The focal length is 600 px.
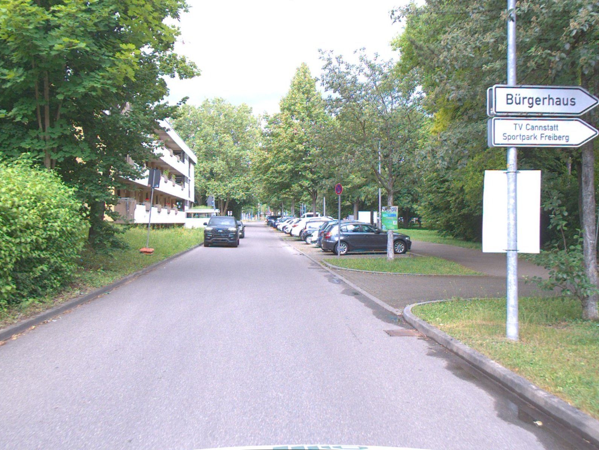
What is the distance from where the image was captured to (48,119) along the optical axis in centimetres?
1356

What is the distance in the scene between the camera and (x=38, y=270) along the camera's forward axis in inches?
385

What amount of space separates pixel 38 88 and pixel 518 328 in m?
10.8

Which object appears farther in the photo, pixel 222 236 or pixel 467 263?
pixel 222 236

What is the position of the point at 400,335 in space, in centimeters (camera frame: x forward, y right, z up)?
(884, 147, -153)

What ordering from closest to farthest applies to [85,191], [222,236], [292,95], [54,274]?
[54,274] < [85,191] < [222,236] < [292,95]

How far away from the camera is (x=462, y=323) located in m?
9.09

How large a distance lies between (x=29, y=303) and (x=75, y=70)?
7445 mm

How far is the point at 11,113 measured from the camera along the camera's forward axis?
47.0 ft

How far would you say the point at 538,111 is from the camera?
7.64 meters

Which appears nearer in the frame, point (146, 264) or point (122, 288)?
point (122, 288)

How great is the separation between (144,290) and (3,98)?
509 centimetres

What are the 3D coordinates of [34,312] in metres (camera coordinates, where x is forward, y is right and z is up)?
(8.90, -3.93, -1.24)

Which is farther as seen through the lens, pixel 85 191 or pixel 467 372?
pixel 85 191

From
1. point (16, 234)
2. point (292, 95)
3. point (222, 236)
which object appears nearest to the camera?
point (16, 234)

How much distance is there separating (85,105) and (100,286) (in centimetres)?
409

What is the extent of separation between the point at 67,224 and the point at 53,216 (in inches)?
37.6

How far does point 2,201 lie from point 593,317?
8674 mm

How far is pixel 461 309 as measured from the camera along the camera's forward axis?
33.3 feet

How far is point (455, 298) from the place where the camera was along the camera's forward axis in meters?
12.2

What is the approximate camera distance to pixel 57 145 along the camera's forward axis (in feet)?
45.3

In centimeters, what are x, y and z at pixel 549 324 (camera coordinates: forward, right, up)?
(905, 371, -141)

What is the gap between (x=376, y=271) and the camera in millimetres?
18961
